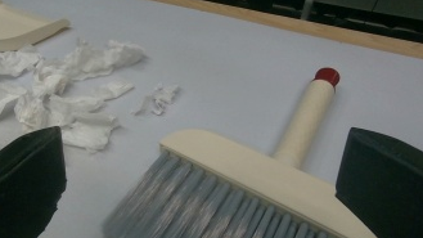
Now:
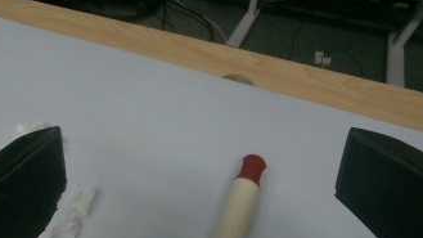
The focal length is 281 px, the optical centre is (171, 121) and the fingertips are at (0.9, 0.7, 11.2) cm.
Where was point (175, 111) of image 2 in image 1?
[247, 47]
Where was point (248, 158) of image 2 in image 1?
[322, 71]
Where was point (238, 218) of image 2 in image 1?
[316, 108]
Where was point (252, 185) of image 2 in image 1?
[329, 86]
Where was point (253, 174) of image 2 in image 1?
[330, 78]
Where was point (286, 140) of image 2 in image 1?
[356, 72]
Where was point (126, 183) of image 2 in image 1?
[205, 85]
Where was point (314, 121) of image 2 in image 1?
[384, 62]
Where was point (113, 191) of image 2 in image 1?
[193, 89]
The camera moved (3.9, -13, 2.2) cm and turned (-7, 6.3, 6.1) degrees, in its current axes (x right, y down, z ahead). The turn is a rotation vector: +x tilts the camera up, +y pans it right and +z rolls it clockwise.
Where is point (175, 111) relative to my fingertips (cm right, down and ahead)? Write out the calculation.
Match in image 1: (247, 47)
Lens distortion: small
With the camera's turn undone = (247, 47) rotated by (7, -6.3, -6.1) degrees = (207, 5)
Disparity in y = 5 - 111 = -106 px
Pixels from centre = 5 - 121 = -116 px
Depth = (focal length * move down - pixels from centre * move ahead) / disparity = (281 * (-13) - (-116) * 2.2) / (-106) = (-3653 - (-255.2)) / (-106) = -3397.8 / (-106) = 32.1 cm
Right of the camera = (x - centre x) * depth / focal length = (175 - 171) * 32.1 / 281 = 0.5 cm
Down from the camera = (y - centre y) * depth / focal length = (111 - 121) * 32.1 / 281 = -1.1 cm
From the fingertips = (right, down, depth) - fingertips = (0.5, -1.1, 32.1) - (0.9, 0.7, 11.2) = (-0.4, -1.8, 20.9) cm
Between the fingers? no
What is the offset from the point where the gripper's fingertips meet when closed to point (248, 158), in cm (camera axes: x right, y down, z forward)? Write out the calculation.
Match in image 1: (322, 71)
Lens distortion: small
With the camera's turn undone = (322, 71) rotated by (7, -6.3, -6.1) degrees = (281, 24)
Disparity in y = 24 - 158 = -134 px
Pixels from centre = 24 - 121 = -97 px
Depth = (focal length * move down - pixels from centre * move ahead) / disparity = (281 * (-13) - (-97) * 2.2) / (-134) = (-3653 - (-213.4)) / (-134) = -3439.6 / (-134) = 25.7 cm
Right of the camera = (x - centre x) * depth / focal length = (248 - 171) * 25.7 / 281 = 7.0 cm
Down from the camera = (y - centre y) * depth / focal length = (158 - 121) * 25.7 / 281 = 3.4 cm
From the fingertips = (right, down, depth) - fingertips = (7.0, 3.4, 25.7) - (0.9, 0.7, 11.2) = (6.1, 2.7, 14.5) cm
Between the fingers? no
